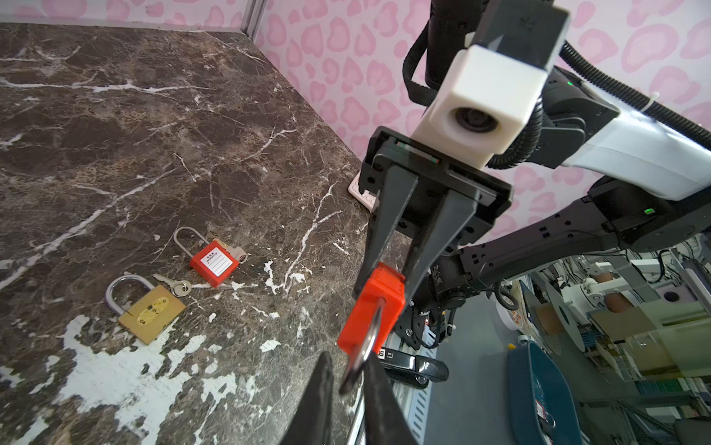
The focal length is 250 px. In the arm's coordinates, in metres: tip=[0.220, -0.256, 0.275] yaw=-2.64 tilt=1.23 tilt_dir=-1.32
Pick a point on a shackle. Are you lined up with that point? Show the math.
Shackle: at (365, 347)
Going straight down, the gripper lands at: (343, 366)
Offset right in the picture: about 0.002 m
Offset up in the picture: about 0.004 m
Picture right, in the arm's axes = (cos(yaw), sin(yaw)) = (cos(-2.64), sin(-2.64)) = (-0.877, -0.481)
Picture up, in the arm's axes = (-sin(yaw), cos(yaw)) = (0.481, -0.877)
Move = offset right * picture right + offset up * picture up = 0.002 * (-0.877, -0.481) + 0.004 * (0.481, -0.877) = (0.000, -0.004) m
Target = tip + move = (0.220, -0.256) + (0.000, -0.004) = (0.220, -0.260) m
Distance to move = sqrt(0.000^2 + (-0.004)^2) = 0.004 m
Lined up (within 0.02 m)? 0.004 < 0.02, so yes
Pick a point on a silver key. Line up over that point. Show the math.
Silver key: at (175, 285)
Going straight down, the gripper lands at: (343, 366)
Offset right in the picture: about -0.069 m
Offset up in the picture: about 0.119 m
Picture right, in the arm's axes = (cos(yaw), sin(yaw)) = (cos(-2.64), sin(-2.64)) = (-0.877, -0.481)
Picture up, in the arm's axes = (-sin(yaw), cos(yaw)) = (0.481, -0.877)
Move = offset right * picture right + offset up * picture up = -0.069 * (-0.877, -0.481) + 0.119 * (0.481, -0.877) = (0.118, -0.071) m
Target = tip + move = (0.220, -0.256) + (0.118, -0.071) = (0.338, -0.327) m
Distance to move = sqrt(0.118^2 + (-0.071)^2) = 0.138 m
Lined up before the move (within 0.02 m)? 0.138 >= 0.02, so no
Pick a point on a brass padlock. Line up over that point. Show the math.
Brass padlock: at (150, 308)
Going straight down, the gripper lands at: (343, 366)
Offset right in the picture: about -0.082 m
Offset up in the picture: about 0.085 m
Picture right, in the arm's axes = (cos(yaw), sin(yaw)) = (cos(-2.64), sin(-2.64)) = (-0.877, -0.481)
Picture up, in the arm's axes = (-sin(yaw), cos(yaw)) = (0.481, -0.877)
Move = offset right * picture right + offset up * picture up = -0.082 * (-0.877, -0.481) + 0.085 * (0.481, -0.877) = (0.113, -0.035) m
Target = tip + move = (0.220, -0.256) + (0.113, -0.035) = (0.333, -0.291) m
Distance to move = sqrt(0.113^2 + (-0.035)^2) = 0.118 m
Lined up before the move (within 0.02 m)? 0.118 >= 0.02, so no
